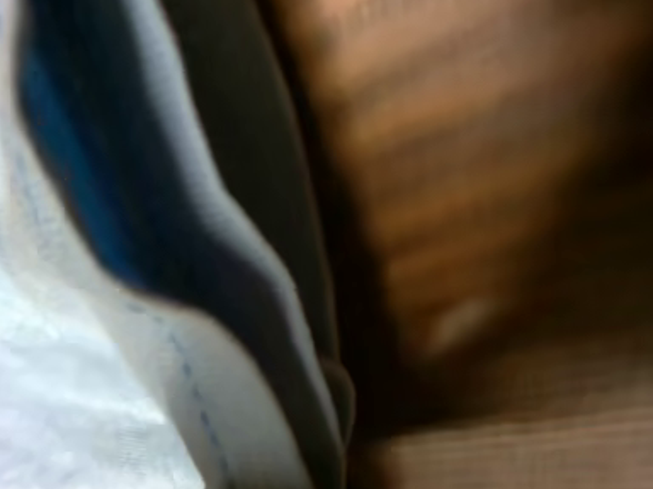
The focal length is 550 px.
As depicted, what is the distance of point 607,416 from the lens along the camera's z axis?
0.074 m

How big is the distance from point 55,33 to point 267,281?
43 mm

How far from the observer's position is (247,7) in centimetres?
6.1

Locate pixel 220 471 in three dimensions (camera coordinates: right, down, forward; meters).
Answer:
(-0.015, 0.032, 0.075)

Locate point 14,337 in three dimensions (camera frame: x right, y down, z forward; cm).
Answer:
(-6.3, 1.9, 10.5)

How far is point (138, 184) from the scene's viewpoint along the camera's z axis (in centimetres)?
7.6

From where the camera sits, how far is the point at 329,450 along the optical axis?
0.258 feet

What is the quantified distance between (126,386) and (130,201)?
4.1 cm

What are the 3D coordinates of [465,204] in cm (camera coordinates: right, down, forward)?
(1.6, -0.5, 6.6)

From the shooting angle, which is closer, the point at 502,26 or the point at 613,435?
the point at 502,26

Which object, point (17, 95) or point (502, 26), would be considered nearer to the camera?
point (502, 26)

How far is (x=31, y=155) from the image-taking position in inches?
3.11

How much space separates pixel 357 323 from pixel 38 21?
2.33 inches

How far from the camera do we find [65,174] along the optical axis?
0.079m

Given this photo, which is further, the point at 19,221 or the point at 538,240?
the point at 19,221

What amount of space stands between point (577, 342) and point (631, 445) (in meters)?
0.018

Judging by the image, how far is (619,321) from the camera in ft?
0.219

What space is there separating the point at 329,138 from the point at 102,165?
3.3cm

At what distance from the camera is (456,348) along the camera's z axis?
0.077m

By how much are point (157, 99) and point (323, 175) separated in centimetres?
2.3

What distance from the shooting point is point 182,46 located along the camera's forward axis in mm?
64
